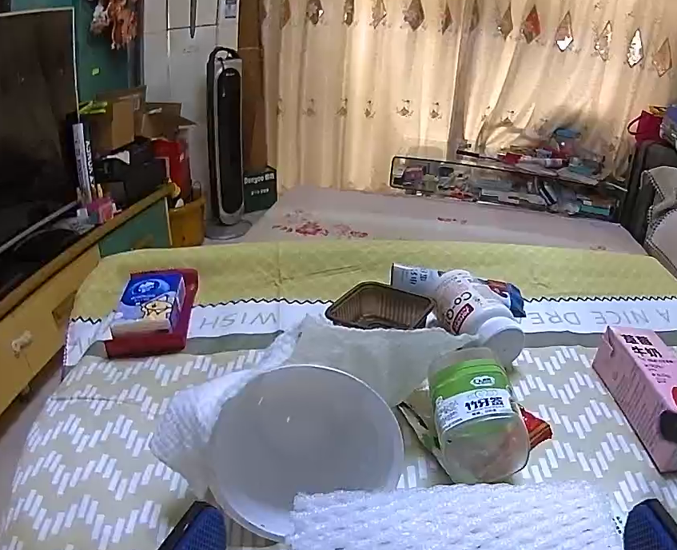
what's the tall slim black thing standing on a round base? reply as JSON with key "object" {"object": "tower fan"}
in the picture how much farther away the point at (x=61, y=65) is than the tissue box at (x=153, y=312)
[centimetres] No need to be exact. Answer in JSON. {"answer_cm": 125}
Distance of the white plastic bowl at (x=304, y=448) from the lens (centimetres)? No need to be exact. Answer in JSON. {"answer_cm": 22}
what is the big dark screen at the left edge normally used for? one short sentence It's used for watching TV shows and videos.
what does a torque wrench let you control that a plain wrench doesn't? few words how tightly a bolt is turned
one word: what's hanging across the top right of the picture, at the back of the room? curtains
Check which of the pink strawberry milk carton at (x=652, y=392) and the point at (x=386, y=175) is farther from the camera. Answer in JSON. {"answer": "point at (x=386, y=175)"}
Compute the depth of the spot at (x=476, y=416) in camera coordinates. [centimetres] No need to be exact. Answer in JSON. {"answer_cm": 23}
